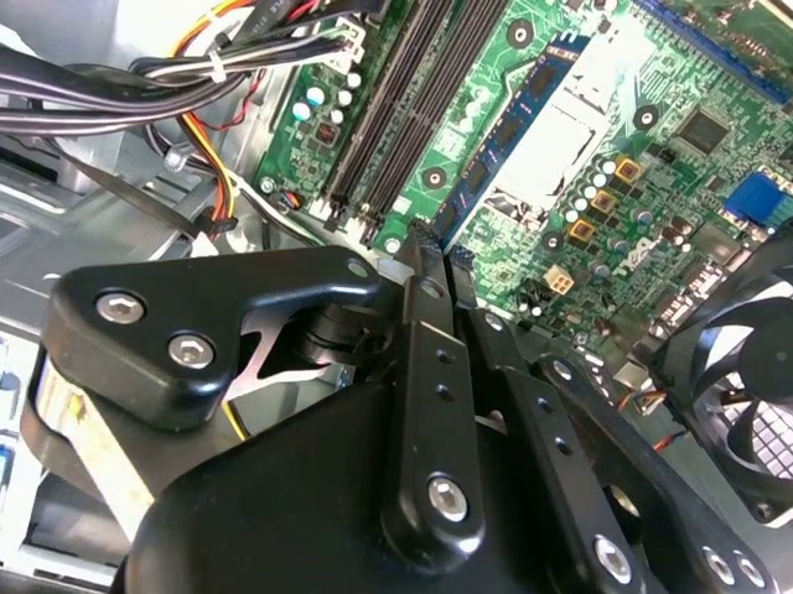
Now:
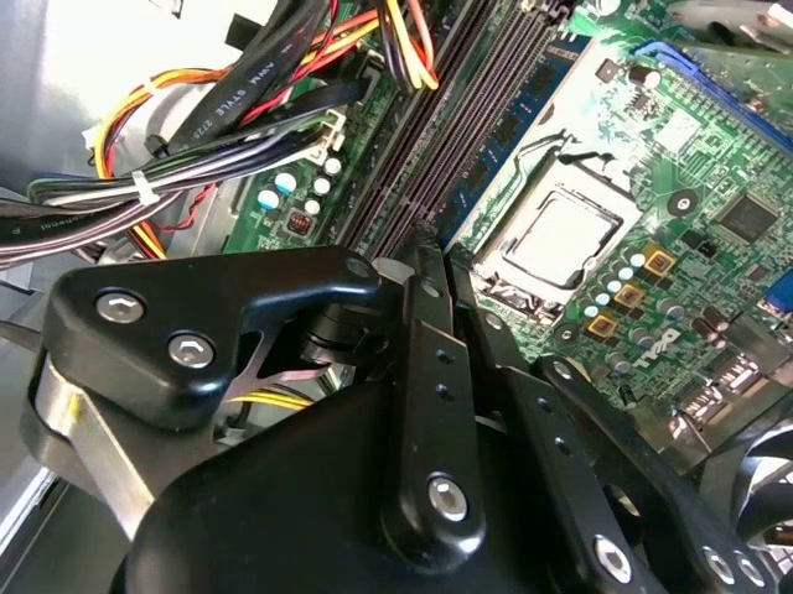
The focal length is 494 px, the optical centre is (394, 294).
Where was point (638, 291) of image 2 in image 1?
[612, 197]
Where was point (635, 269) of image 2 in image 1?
[607, 176]
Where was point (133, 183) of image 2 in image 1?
[209, 59]
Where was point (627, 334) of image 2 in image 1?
[606, 243]
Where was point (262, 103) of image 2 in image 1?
[305, 2]
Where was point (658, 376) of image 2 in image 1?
[636, 285]
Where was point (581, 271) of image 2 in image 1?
[562, 179]
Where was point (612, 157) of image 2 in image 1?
[584, 76]
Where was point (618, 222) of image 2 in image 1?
[591, 133]
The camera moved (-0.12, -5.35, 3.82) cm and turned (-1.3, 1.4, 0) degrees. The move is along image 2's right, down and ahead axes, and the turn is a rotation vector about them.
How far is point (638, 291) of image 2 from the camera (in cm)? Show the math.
In image 1: (612, 197)
Lens distortion: small
With the camera's turn undone = (612, 197) rotated by (1.3, -1.4, 0) degrees = (599, 186)
Parallax in y = 186 − 291 = -105 px
Pixels from centre = 186 − 294 = -108 px
Depth = (focal length × move down − pixels from centre × move ahead) ÷ parallax = (494 × (-5.35) − (-108) × 3.82) ÷ (-105) = (-2642.9 − (-412.56)) ÷ (-105) = -2230.34 ÷ (-105) = 21.2 cm
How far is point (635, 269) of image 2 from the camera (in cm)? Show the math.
In image 1: (607, 176)
Lens distortion: small
With the camera's turn undone = (607, 176) rotated by (1.3, -1.4, 0) degrees = (594, 165)
Parallax in y = 165 − 269 = -104 px
Pixels from centre = 165 − 294 = -129 px
Depth = (focal length × move down − pixels from centre × move ahead) ÷ parallax = (494 × (-5.35) − (-129) × 3.82) ÷ (-104) = (-2642.9 − (-492.78)) ÷ (-104) = -2150.12 ÷ (-104) = 20.7 cm
